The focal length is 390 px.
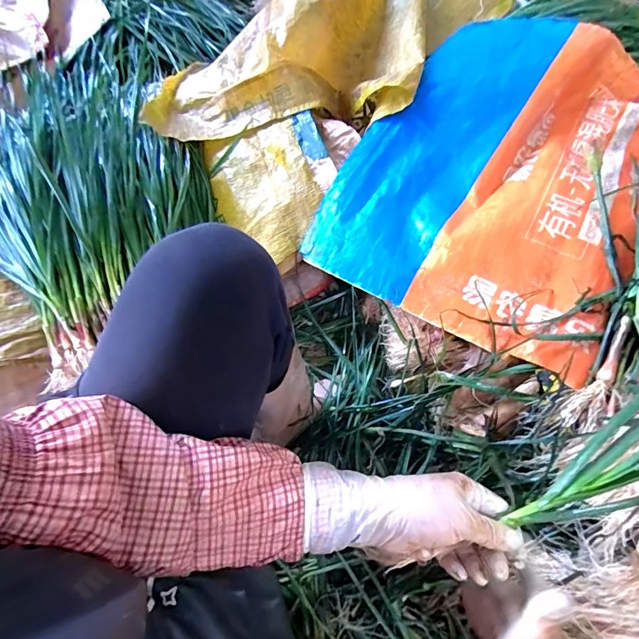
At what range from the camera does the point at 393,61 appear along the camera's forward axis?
2.200 ft

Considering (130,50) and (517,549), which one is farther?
(130,50)

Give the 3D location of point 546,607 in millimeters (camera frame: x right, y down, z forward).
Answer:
(162, 206, 276)

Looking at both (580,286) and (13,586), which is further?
(580,286)

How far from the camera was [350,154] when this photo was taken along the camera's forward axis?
61.0 centimetres

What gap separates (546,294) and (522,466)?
0.707 ft

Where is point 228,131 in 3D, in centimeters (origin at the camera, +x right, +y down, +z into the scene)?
(-16.6, -34.4, 70.1)

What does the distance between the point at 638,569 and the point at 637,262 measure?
1.108 ft

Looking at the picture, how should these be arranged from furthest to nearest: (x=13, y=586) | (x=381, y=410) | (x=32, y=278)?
(x=32, y=278)
(x=381, y=410)
(x=13, y=586)

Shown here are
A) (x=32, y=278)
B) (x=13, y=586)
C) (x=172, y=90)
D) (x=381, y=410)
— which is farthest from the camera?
(x=172, y=90)

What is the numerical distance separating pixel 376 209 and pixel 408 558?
1.442 feet

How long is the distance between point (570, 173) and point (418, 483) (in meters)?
0.497

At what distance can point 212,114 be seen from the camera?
714mm

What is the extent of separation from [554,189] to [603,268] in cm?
13.1

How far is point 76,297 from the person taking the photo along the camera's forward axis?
0.607m

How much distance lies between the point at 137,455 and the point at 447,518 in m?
0.234

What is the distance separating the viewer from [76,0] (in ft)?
2.839

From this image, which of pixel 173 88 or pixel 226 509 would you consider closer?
pixel 226 509

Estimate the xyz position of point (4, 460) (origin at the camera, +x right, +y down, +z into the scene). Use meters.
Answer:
(-0.169, 0.076, 0.214)

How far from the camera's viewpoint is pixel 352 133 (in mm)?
623

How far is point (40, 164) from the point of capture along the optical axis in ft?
1.998

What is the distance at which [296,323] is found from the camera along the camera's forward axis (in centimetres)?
74.1

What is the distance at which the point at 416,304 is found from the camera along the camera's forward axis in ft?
1.695
